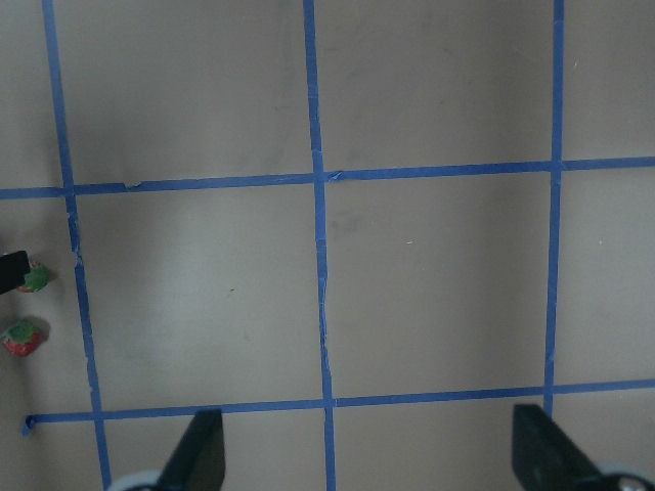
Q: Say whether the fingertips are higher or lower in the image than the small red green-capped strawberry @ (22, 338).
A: In the image, the fingertips appear lower than the small red green-capped strawberry @ (22, 338).
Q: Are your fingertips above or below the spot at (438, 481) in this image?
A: In the image, the fingertips are above the spot at (438, 481).
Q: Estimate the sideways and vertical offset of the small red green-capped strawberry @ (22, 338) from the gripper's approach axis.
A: You'd move 319mm left and 64mm down.
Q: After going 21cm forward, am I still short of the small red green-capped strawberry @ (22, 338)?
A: Yes.
